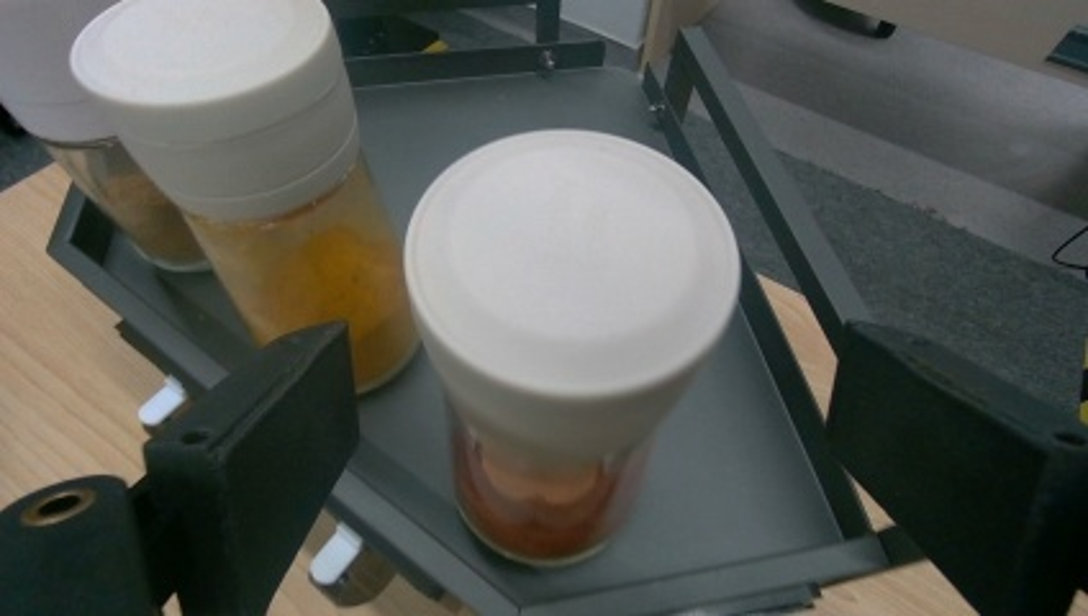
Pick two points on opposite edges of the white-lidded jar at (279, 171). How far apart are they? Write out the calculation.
Physical span: about 4.8 cm
Edge pixels: (196, 229), (355, 120)
Span in pixels = sqrt((355 - 196)^2 + (229 - 120)^2) = 193 px
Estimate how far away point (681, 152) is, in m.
0.28
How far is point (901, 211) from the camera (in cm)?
125.6
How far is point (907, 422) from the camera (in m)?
0.08
